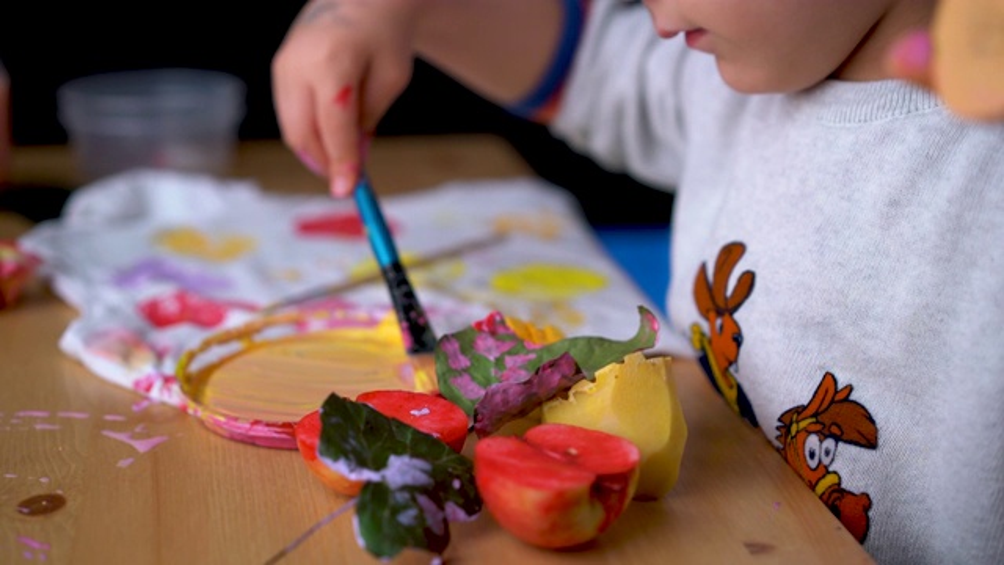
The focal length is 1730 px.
Prompt: camera-to-white fabric cloth at (x=308, y=245) minus camera-to-red apple half at (x=391, y=407)?
A. 60.8 cm
B. 29.8 cm
Response: B. 29.8 cm

Prompt: Does the gap between the lens and the paintbrush at (x=378, y=275) exceed 55 cm?
A. Yes
B. No
Response: A. Yes

Prompt: Need depth of the plastic cup from the camera.
A. 120.8 cm
B. 63.4 cm
C. 230.1 cm
Response: A. 120.8 cm

